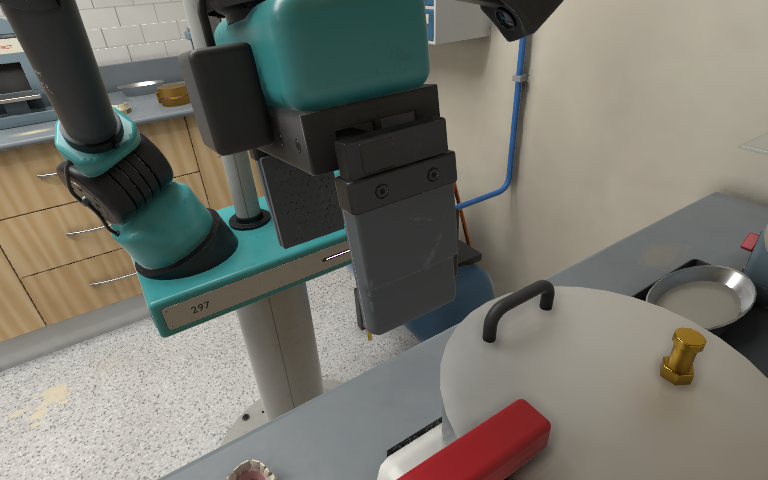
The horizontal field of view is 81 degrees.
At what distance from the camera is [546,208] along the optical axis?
131.4 centimetres

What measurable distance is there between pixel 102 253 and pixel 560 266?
1667 millimetres

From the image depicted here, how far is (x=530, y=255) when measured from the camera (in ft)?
4.697

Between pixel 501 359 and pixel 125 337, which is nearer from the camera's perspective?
pixel 501 359

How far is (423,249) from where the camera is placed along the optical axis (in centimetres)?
16.1

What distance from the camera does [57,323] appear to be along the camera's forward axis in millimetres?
1816

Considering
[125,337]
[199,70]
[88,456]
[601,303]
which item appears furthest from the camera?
[125,337]

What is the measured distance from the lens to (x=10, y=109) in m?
1.543

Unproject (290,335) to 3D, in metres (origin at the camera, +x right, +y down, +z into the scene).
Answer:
(-0.215, 0.220, 1.040)

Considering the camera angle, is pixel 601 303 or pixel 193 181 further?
pixel 193 181

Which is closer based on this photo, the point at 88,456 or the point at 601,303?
the point at 601,303

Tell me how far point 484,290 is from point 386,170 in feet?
4.210

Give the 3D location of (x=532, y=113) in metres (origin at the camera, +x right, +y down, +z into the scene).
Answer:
(0.409, -0.349, 1.248)

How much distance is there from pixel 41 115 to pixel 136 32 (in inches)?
23.48

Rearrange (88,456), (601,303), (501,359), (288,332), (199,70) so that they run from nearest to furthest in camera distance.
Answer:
(199,70)
(501,359)
(601,303)
(288,332)
(88,456)

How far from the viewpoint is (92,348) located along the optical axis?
1.863m

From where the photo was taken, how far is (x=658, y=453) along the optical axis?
0.757ft

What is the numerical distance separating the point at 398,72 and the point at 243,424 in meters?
1.532

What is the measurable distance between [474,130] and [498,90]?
16.9 cm

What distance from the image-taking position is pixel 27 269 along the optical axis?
1639 millimetres

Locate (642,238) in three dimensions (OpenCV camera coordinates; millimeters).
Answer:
(439, -3, 768)

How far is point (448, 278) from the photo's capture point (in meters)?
0.174

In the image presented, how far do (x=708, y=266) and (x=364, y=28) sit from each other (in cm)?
67.0
